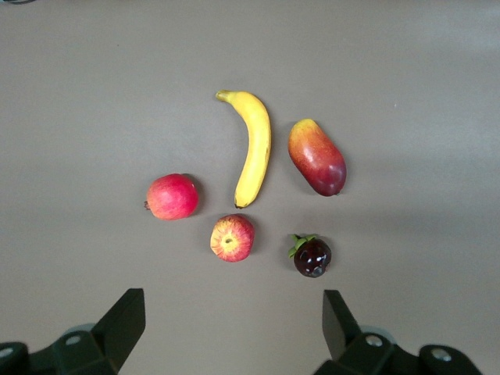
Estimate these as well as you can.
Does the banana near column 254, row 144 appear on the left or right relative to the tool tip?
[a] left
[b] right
[b] right
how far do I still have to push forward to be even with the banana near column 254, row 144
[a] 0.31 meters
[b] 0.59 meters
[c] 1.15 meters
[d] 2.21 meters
[a] 0.31 meters
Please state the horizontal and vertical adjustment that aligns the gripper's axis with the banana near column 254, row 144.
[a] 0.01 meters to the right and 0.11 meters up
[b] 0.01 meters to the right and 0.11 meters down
[a] 0.01 meters to the right and 0.11 meters up
